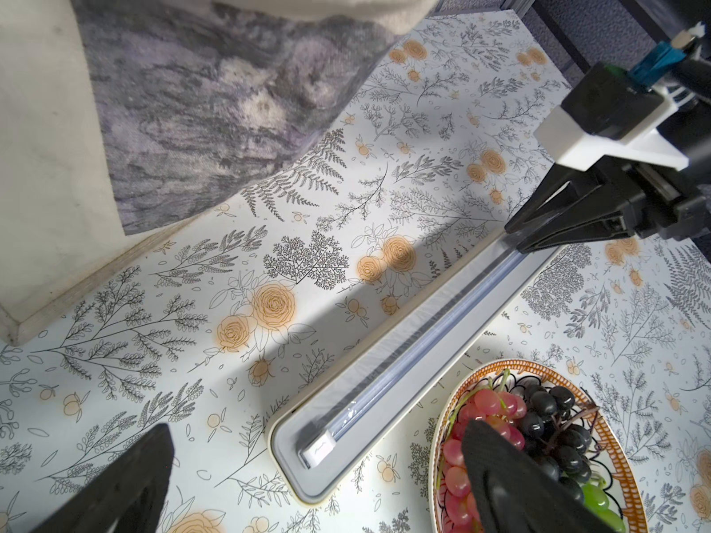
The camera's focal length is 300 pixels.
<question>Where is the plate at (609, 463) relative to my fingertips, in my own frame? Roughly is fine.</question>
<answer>27 cm to the right, then 19 cm down, then 10 cm forward</answer>
